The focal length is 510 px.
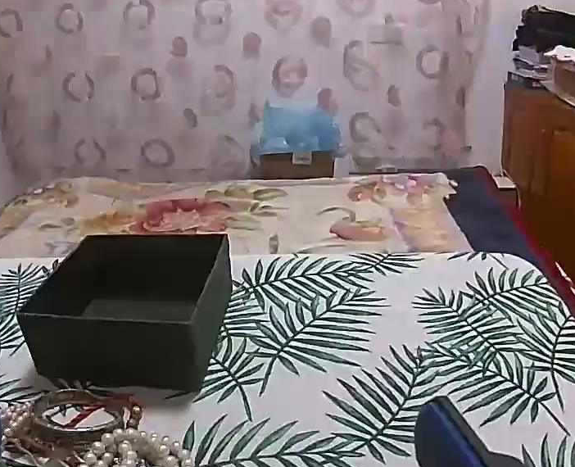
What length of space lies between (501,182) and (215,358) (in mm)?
2157

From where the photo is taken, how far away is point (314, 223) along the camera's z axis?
128.6 centimetres

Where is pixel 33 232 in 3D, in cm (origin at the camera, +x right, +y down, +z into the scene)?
(-66.0, -0.9, 119.9)

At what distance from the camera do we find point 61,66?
2.05 m

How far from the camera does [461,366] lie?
33.4cm

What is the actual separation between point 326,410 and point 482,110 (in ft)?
7.20

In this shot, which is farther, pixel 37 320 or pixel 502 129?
pixel 502 129

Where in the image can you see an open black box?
[134, 313]

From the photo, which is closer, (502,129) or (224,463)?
(224,463)

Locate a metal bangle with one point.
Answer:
(81, 411)

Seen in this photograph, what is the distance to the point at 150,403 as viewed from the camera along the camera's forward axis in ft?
1.01

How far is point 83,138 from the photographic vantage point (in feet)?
7.19

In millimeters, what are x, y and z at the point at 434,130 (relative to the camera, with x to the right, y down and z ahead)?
(670, -462, 2182)

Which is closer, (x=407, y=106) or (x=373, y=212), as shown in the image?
(x=373, y=212)

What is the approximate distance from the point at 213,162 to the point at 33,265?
1.81 m

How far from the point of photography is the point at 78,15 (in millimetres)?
1963

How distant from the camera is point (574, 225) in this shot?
5.386ft

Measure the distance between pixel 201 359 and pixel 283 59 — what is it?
1.98 metres

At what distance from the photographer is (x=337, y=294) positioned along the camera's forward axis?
0.43 meters
